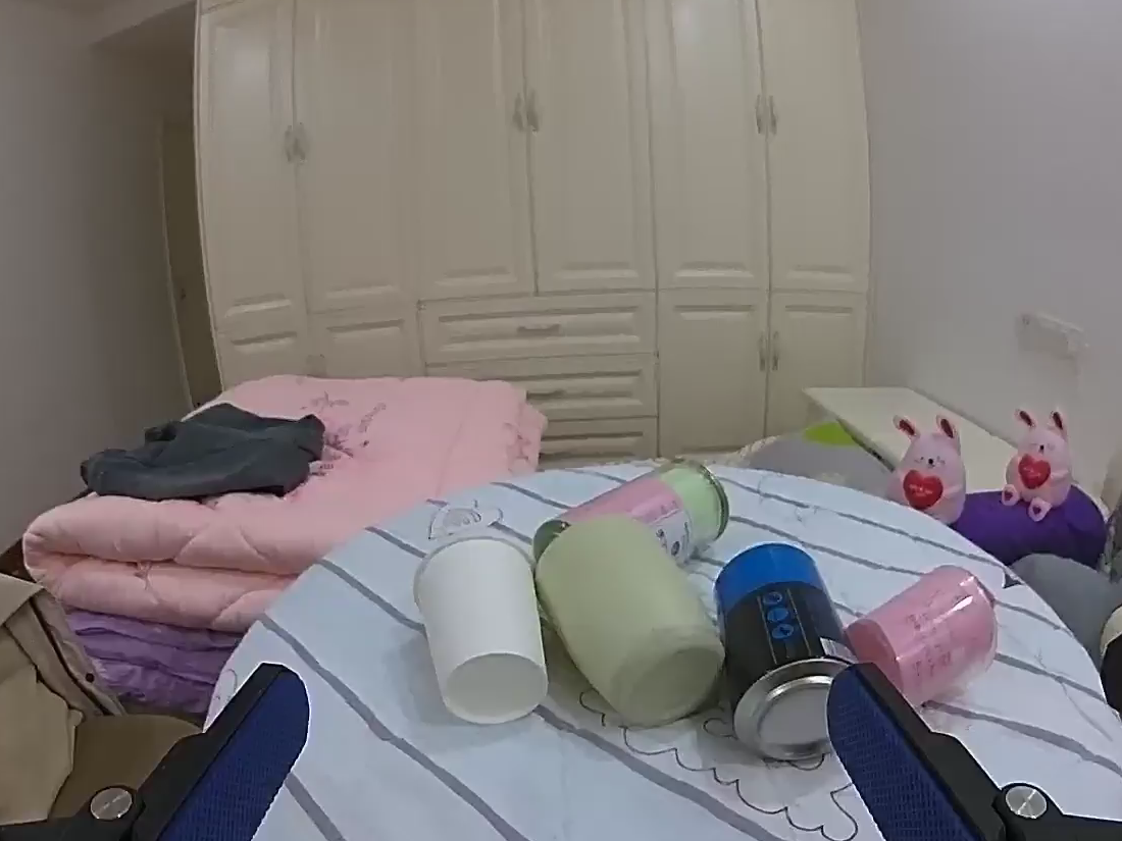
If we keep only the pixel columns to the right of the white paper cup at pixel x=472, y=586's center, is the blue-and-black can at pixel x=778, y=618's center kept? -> yes
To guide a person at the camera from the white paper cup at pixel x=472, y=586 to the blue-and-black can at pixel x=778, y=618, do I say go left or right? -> right
